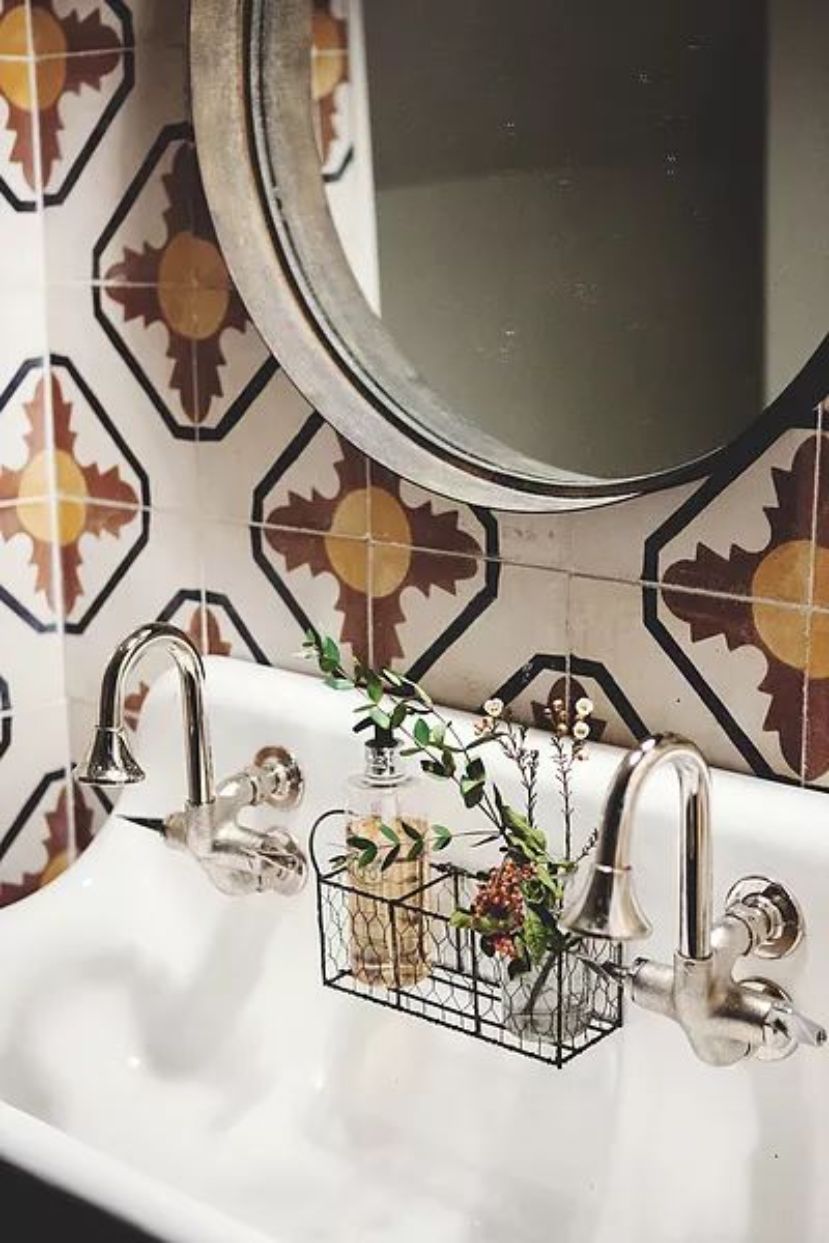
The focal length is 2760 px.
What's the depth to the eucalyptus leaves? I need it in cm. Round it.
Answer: 225 centimetres.
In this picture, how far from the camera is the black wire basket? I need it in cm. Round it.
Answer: 216 centimetres.
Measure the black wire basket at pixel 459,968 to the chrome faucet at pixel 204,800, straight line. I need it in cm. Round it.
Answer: 26 centimetres.
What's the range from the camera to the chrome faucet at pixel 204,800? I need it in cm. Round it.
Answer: 226 centimetres.
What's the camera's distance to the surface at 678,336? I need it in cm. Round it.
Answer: 212 centimetres.
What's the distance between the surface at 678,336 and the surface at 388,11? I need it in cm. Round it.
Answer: 40 centimetres.
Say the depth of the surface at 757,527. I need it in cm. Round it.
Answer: 208 centimetres.
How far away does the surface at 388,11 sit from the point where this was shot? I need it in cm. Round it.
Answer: 228 centimetres.
